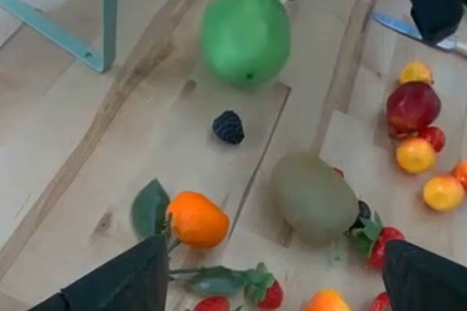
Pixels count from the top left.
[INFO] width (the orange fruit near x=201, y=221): 1.6 inches
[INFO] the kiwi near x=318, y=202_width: 2.0 inches
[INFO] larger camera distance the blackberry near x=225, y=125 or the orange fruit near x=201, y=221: The blackberry
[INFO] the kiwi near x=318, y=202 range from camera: 12.5 inches
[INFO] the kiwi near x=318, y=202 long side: 2.8 inches
